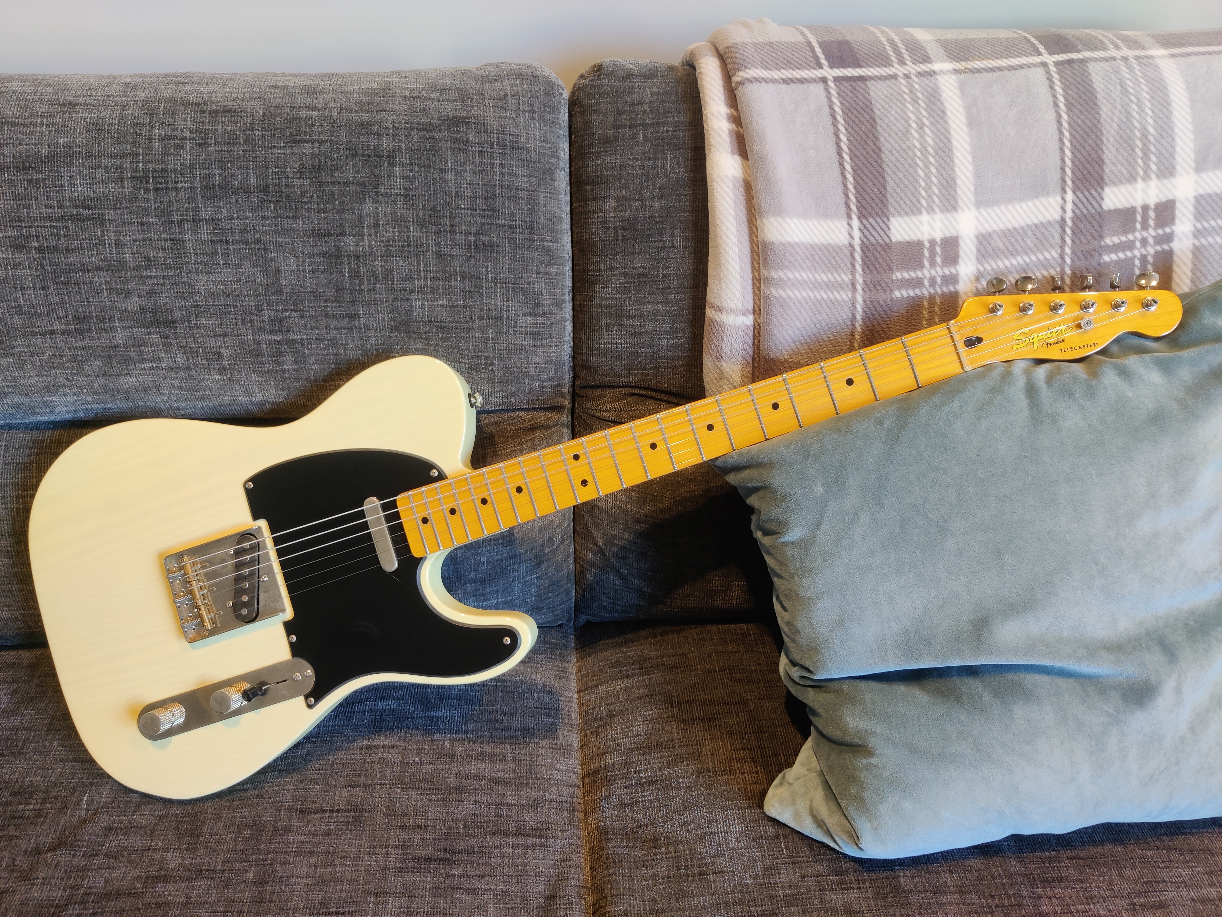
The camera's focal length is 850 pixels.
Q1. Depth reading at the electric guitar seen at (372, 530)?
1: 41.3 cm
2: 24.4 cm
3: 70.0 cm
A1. 3

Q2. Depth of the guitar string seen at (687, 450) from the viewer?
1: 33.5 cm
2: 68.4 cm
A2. 2

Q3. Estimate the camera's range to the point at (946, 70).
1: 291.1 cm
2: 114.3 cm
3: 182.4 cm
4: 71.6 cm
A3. 4

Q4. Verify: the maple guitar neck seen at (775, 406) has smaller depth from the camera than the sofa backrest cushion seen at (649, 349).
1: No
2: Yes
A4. 2

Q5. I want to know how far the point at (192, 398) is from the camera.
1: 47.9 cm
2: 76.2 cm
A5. 2

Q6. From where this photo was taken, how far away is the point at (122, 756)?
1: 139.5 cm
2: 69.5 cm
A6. 2

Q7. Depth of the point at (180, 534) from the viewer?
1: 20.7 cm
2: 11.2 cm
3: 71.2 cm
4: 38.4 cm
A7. 3

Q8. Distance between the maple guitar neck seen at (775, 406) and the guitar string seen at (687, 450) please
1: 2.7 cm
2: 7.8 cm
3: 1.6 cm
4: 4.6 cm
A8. 2

